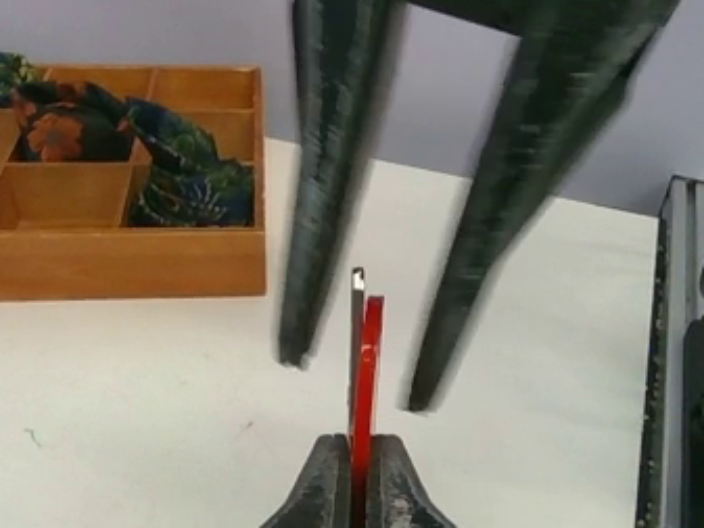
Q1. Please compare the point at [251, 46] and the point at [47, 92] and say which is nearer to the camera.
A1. The point at [47, 92]

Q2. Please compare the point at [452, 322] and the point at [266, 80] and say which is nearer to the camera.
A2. The point at [452, 322]

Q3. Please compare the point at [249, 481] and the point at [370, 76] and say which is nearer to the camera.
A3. The point at [370, 76]

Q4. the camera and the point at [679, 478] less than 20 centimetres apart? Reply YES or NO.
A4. NO

